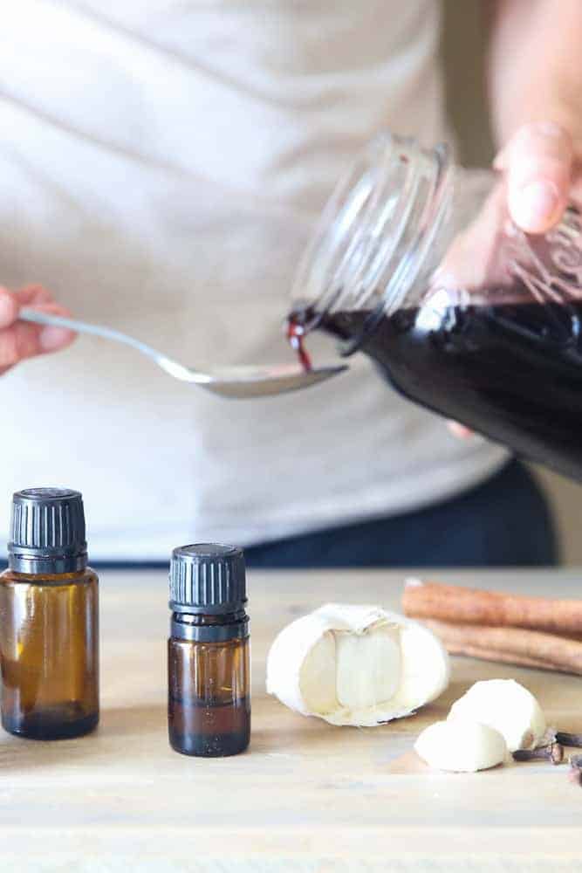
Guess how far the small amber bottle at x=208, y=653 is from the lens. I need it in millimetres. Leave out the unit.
517

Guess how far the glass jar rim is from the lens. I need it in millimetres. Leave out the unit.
600

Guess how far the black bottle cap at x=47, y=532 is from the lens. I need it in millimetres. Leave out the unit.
526

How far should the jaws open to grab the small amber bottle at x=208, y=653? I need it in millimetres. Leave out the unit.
22

